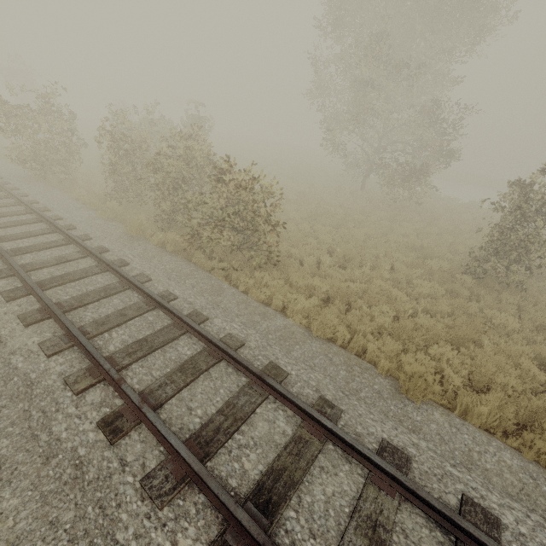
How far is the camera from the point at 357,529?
3012 mm

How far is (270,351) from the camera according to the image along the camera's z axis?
5238mm

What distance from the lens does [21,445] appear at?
3.48m

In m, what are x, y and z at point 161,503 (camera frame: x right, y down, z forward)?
(-1.22, 2.53, 2.99)

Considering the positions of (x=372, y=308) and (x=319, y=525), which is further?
(x=372, y=308)

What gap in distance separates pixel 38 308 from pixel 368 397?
646 centimetres

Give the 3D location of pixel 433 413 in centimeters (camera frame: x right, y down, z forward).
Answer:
(276, 241, 468)

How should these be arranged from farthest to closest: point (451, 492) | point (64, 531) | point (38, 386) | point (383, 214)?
point (383, 214) → point (38, 386) → point (451, 492) → point (64, 531)

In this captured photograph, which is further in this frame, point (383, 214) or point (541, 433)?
point (383, 214)

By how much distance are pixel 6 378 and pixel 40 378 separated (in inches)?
22.1

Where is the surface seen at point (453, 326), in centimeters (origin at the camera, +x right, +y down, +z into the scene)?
(494, 146, 747)

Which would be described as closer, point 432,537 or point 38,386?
point 432,537

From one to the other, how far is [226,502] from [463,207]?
1006 inches

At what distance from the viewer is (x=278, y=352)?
5285 mm

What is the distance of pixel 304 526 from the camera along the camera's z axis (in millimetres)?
3023

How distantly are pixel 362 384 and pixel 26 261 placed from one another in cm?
832

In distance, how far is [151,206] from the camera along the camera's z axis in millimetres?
12500

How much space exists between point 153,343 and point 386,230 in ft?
39.0

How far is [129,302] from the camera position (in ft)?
19.5

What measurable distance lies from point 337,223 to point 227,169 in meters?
7.66

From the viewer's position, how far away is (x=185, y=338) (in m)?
5.25

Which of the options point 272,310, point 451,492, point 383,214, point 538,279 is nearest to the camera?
point 451,492

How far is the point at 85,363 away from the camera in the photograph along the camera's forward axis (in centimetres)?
447
